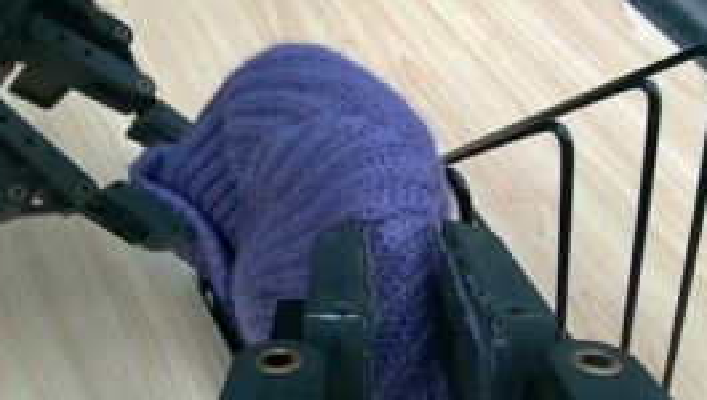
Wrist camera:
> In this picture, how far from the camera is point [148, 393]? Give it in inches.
about 11.0 inches
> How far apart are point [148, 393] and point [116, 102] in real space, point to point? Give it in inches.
about 5.6 inches
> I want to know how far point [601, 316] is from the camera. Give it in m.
about 0.309 meters
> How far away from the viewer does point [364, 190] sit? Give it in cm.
about 11.4 centimeters
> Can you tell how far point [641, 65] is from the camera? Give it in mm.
about 410 millimeters
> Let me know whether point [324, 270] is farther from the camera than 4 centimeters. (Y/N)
Y
